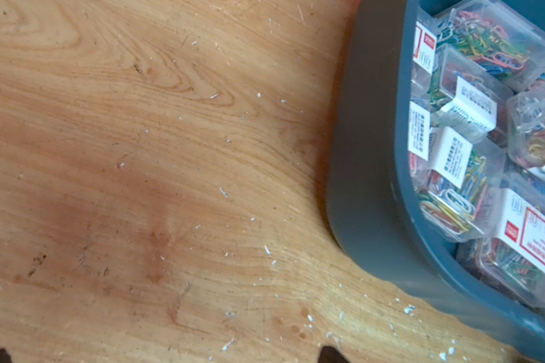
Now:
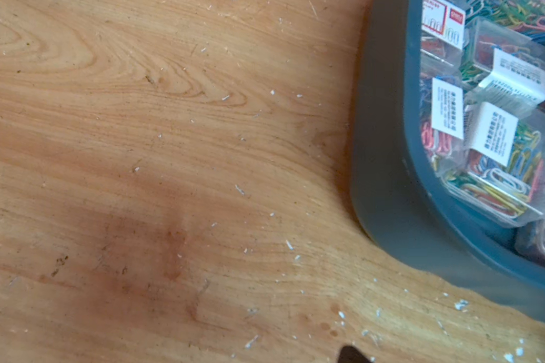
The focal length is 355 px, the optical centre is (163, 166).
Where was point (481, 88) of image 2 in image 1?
[443, 112]
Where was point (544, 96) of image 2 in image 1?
[493, 125]
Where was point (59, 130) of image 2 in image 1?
[39, 116]
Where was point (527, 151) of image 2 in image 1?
[476, 175]
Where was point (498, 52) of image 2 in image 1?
[461, 80]
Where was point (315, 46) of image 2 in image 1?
[300, 51]
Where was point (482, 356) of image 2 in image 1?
[422, 355]
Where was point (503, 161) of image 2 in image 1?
[458, 183]
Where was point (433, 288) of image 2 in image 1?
[387, 293]
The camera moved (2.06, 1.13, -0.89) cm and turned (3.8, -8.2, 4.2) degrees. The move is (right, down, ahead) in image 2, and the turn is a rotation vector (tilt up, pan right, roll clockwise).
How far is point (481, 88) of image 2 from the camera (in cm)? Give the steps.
In image 1: (443, 112)
Lens distortion: small, but non-square pixels can throw off triangulation
Depth by eye ≈ 22.3 cm
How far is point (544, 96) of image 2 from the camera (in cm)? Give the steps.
In image 1: (493, 125)
Lens distortion: small
Without the rotation = (493, 125) rotated by (-3.8, 8.2, -4.2) degrees = (595, 114)
Disparity in x = 595 - 544 = 51 px
Pixels from centre = 595 - 163 = 432 px
Depth = (focal length × move right - pixels from centre × move ahead) / disparity = (355 × 2.06 - 432 × (-0.89)) / 51 = (731.3 - (-384.48)) / 51 = 1115.78 / 51 = 21.9 cm
